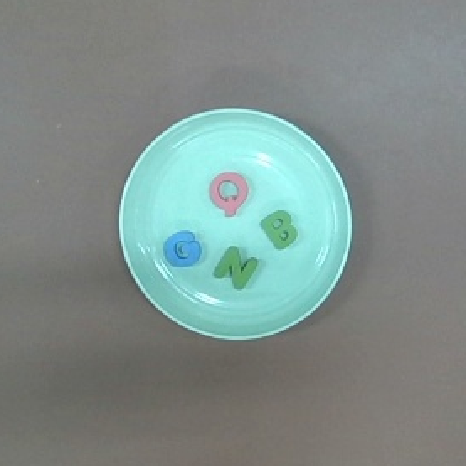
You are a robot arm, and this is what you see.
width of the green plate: 20 cm.
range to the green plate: 57 cm.
